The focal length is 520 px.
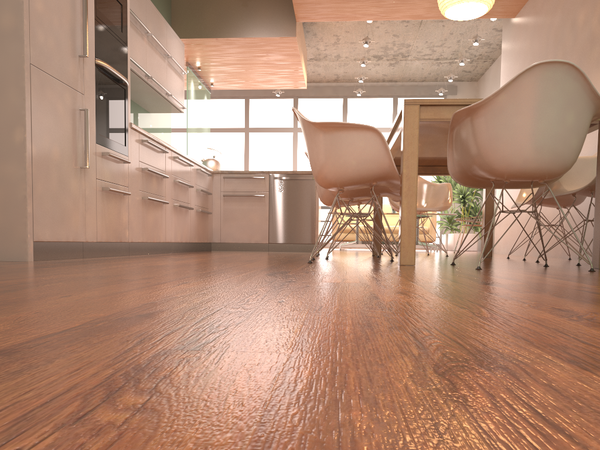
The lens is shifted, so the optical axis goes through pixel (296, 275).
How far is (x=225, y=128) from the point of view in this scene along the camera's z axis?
10859mm

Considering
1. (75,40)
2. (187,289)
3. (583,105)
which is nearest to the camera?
(187,289)

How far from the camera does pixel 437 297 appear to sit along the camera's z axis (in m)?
1.04

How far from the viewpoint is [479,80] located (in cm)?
1030

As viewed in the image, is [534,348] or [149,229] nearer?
[534,348]

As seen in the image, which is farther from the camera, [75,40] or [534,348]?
[75,40]

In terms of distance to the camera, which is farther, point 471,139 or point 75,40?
point 75,40

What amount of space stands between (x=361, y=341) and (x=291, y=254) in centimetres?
426

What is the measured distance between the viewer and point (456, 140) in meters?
2.59

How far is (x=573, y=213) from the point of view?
448 cm

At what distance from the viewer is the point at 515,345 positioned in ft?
1.79

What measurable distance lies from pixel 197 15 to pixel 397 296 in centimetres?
643

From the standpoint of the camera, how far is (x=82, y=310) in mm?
765

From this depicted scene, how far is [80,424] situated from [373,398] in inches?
7.3

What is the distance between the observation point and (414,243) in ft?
8.39

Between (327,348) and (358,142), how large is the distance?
7.45 ft

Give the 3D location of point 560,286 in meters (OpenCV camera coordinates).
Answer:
(0.70, 0.03, 1.38)

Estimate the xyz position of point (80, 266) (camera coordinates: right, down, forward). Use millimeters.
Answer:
(-831, -32, 1992)

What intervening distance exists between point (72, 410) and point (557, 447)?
0.91 ft

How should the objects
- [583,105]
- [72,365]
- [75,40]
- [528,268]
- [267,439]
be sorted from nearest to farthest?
1. [267,439]
2. [72,365]
3. [583,105]
4. [528,268]
5. [75,40]

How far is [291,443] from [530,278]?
1.64 metres

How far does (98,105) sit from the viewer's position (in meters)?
3.02

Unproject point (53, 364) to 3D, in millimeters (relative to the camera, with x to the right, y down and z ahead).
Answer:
(-204, 75, 434)
